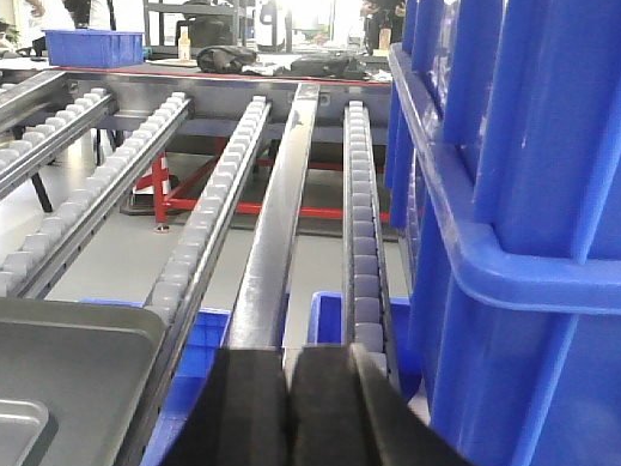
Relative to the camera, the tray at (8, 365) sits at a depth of 40.3 cm.
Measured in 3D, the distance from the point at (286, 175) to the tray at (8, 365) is 41.9 cm.
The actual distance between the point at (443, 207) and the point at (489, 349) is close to 6.6 cm.
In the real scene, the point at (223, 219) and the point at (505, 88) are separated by 47.1 cm, point to point.
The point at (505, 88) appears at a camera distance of 22.9 cm.
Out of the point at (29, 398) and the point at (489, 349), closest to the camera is the point at (489, 349).
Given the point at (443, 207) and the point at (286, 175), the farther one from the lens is the point at (286, 175).
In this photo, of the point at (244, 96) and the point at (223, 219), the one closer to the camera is the point at (223, 219).
